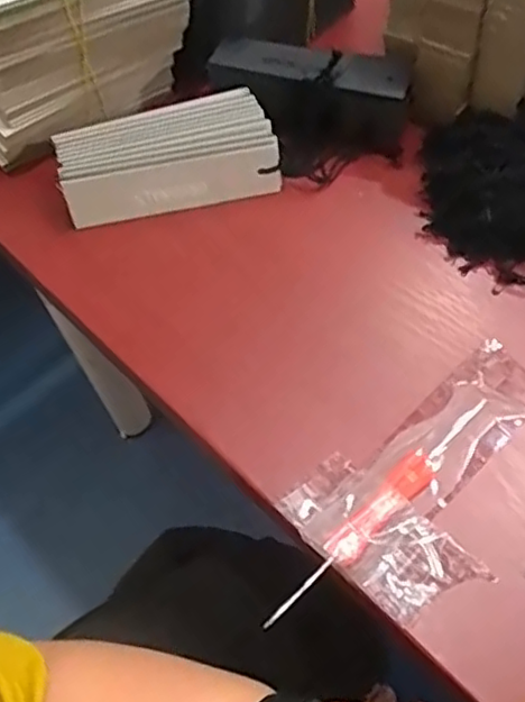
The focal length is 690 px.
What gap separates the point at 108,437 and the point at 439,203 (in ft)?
2.979

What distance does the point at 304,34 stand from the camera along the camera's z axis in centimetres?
50.6

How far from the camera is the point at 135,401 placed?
1.142 m

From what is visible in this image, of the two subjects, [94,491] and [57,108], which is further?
[94,491]

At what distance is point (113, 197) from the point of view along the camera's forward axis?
407mm

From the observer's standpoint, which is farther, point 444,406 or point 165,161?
point 165,161

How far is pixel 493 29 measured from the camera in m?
0.397

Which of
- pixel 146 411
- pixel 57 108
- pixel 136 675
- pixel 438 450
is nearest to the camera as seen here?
pixel 136 675

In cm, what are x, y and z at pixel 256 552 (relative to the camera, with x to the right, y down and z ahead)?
(-0.4, 12.5, 42.7)

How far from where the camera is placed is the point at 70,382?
1199 millimetres

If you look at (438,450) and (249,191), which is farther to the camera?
(249,191)

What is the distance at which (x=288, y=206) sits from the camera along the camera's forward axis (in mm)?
420

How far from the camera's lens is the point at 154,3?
0.433 m

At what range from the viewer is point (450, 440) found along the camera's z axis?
326mm

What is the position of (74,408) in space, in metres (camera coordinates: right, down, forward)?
(-0.324, 0.099, 1.199)

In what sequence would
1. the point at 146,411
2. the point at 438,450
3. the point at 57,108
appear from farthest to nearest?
the point at 146,411 → the point at 57,108 → the point at 438,450

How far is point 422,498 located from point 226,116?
0.258 m

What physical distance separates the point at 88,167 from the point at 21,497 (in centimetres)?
92.5

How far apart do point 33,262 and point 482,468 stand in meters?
0.278

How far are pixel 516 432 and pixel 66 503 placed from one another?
39.37 inches

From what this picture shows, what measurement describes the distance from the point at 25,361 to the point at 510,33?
0.996 meters

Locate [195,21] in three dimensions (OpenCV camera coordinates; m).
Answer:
(-0.044, -0.217, 0.457)

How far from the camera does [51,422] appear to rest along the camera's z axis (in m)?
1.215
